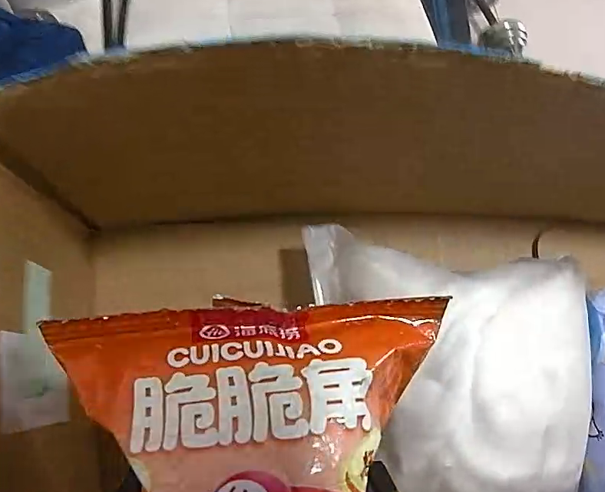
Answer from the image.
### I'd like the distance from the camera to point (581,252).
0.225 metres.

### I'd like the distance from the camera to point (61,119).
0.116 metres.

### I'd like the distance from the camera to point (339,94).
0.128 metres.

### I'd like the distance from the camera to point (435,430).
0.143 metres.

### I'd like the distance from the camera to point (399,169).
0.174 metres.

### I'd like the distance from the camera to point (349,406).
0.085 metres.

